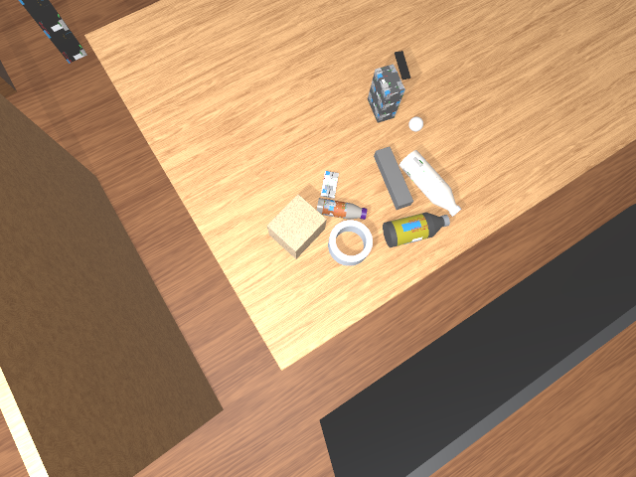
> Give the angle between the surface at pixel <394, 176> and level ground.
Approximately 1 deg
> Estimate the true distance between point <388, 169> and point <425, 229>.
Approximately 19.1 cm
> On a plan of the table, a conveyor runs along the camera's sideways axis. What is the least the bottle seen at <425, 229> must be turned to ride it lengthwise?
Approximately 15 deg
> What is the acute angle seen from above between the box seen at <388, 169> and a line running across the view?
Approximately 70 deg
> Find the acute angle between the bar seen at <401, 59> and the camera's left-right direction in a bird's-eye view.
Approximately 78 deg
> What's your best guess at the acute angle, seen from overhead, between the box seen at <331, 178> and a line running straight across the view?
Approximately 80 deg
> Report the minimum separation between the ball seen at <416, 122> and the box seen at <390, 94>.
Approximately 4.3 cm
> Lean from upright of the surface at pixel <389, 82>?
Approximately 89 deg
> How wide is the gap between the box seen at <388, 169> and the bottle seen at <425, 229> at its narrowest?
Approximately 3.4 cm
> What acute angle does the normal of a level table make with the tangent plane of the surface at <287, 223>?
Approximately 90 deg
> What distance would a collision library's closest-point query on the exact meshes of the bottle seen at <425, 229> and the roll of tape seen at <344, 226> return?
Approximately 4.2 cm
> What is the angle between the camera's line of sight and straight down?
Approximately 15 deg
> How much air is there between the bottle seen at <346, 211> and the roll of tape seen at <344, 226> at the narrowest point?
Approximately 1.1 cm
